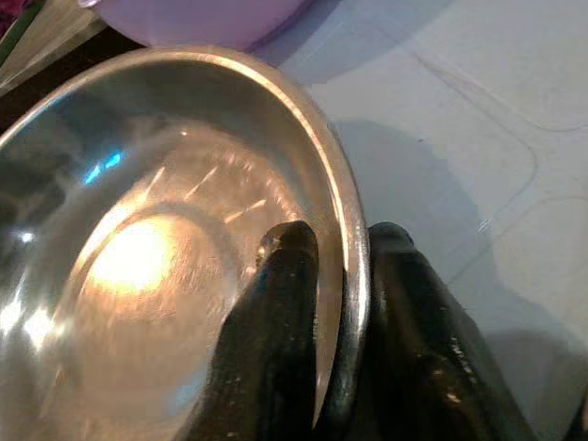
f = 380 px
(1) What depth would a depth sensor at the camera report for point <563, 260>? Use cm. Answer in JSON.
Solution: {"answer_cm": 8.9}
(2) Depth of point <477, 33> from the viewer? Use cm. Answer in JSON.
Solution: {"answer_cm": 12.5}
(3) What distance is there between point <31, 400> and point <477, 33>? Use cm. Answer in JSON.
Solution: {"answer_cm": 20.3}
